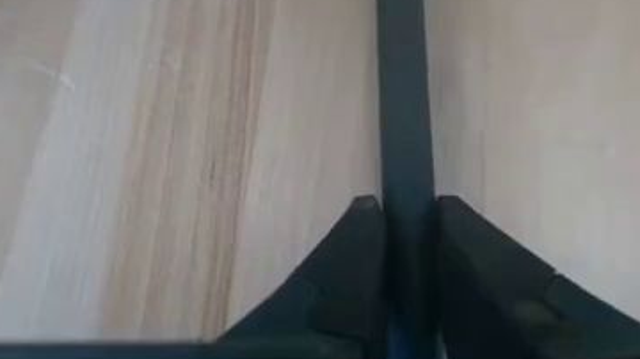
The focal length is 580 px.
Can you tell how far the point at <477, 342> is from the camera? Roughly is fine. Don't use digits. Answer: Three inches
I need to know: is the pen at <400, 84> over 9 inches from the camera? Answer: No
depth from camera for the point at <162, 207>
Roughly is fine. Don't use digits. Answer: Five inches
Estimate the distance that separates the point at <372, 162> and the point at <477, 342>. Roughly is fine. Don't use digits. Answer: Two inches
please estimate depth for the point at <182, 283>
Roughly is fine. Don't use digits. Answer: Five inches
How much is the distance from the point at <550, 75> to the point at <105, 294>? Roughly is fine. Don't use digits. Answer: Four inches
